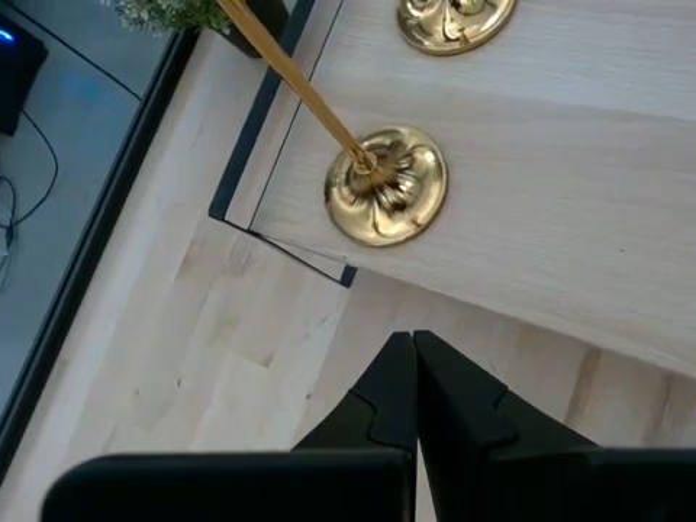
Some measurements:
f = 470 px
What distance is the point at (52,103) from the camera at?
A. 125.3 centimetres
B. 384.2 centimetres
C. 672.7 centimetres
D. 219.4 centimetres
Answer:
D
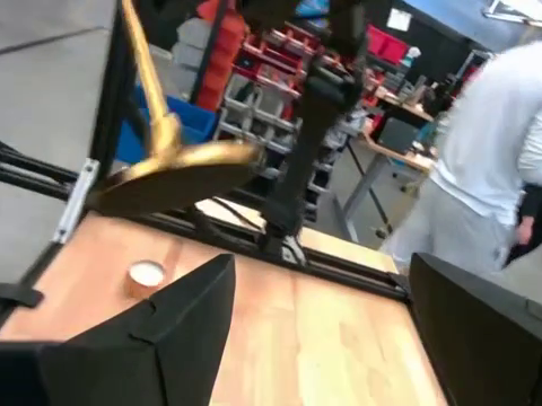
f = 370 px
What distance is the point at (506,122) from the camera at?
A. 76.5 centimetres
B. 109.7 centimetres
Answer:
B
